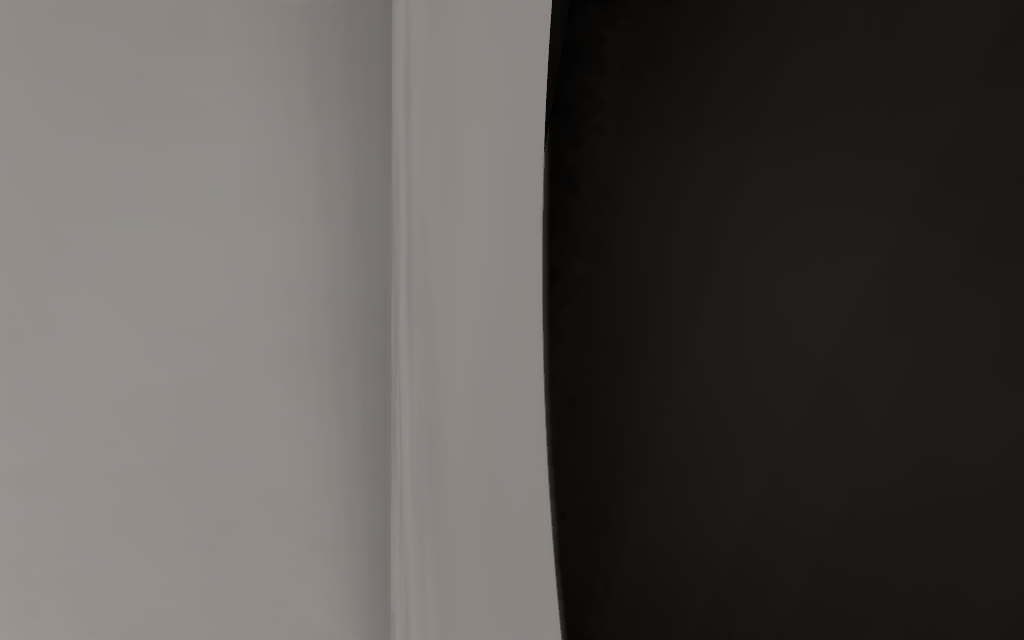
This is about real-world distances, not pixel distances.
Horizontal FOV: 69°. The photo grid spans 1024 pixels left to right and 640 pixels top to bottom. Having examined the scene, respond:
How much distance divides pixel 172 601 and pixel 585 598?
249 mm

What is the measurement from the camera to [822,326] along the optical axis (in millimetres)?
110

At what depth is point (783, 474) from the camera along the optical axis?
122mm

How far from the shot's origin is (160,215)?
218mm

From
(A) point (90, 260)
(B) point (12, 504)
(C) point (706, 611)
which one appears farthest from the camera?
(B) point (12, 504)

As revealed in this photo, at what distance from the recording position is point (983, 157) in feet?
0.265

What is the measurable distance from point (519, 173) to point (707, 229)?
0.132 metres

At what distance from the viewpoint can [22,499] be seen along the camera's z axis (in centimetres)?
30.6

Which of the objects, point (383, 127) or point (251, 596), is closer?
point (383, 127)

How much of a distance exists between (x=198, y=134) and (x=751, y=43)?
145 mm

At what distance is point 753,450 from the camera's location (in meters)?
0.131

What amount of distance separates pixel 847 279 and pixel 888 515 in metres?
0.032

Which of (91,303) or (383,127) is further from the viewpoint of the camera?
(91,303)

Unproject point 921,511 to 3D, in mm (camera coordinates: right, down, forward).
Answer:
(50, 23, 91)

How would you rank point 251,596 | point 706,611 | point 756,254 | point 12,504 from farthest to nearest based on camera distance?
1. point 251,596
2. point 12,504
3. point 706,611
4. point 756,254

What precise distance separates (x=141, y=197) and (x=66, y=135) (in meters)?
0.024

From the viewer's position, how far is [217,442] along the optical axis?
29.6 centimetres

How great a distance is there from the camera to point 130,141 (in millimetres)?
200

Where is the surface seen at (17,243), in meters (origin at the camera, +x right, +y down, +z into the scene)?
(-0.144, -0.022, 0.218)

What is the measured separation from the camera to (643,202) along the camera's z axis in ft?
0.603

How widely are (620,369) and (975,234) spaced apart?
125 mm

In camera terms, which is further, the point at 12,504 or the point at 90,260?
the point at 12,504

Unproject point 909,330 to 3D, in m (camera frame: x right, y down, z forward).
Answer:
(0.049, 0.001, 0.092)
